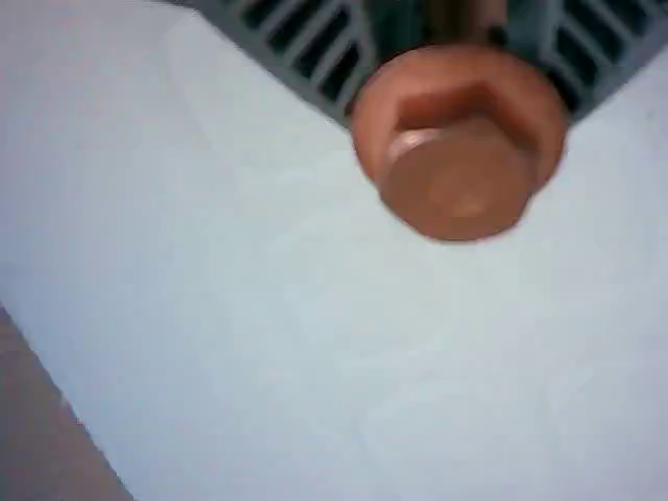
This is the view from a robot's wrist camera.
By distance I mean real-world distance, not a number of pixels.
dist point 308,74 to point 2,377: 23.4 cm
estimated depth of point 2,377: 22.6 cm
point 308,74 depth from viewpoint: 7.6 cm
